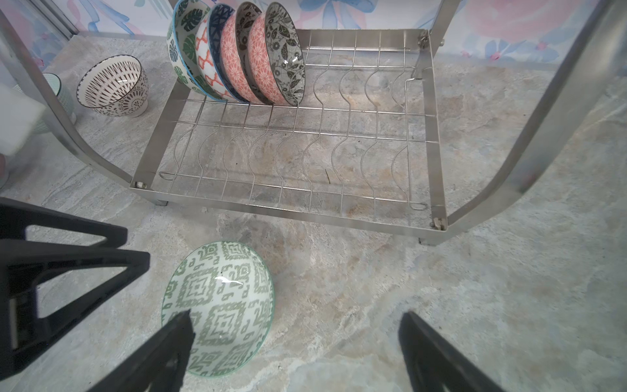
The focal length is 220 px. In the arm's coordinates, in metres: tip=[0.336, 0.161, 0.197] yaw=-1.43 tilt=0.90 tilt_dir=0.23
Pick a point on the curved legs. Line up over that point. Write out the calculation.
Curved legs: pixel (529, 142)
Spot straight below the gripper: (311, 308)
Offset right in the image ≈ 0.144 m
Offset up in the image ≈ 0.089 m
Image right, in the arm's axes = (cos(yaw), sin(yaw)) = (cos(-1.43), sin(-1.43)) = (0.140, -0.990)
Image up, in the arm's axes = (-sin(yaw), cos(yaw)) = (0.990, 0.140)
Move = offset right × image right + offset up × image up = 0.144 × (0.140, -0.990) + 0.089 × (0.990, 0.140) = (0.108, -0.130) m
New position = tip + move = (0.336, 0.161) + (0.108, -0.130) = (0.444, 0.031) m
Length of the move = √(0.108² + (-0.130)²) = 0.169 m
Lined up to begin with (within 0.02 m)? 0.169 ≥ 0.02, so no
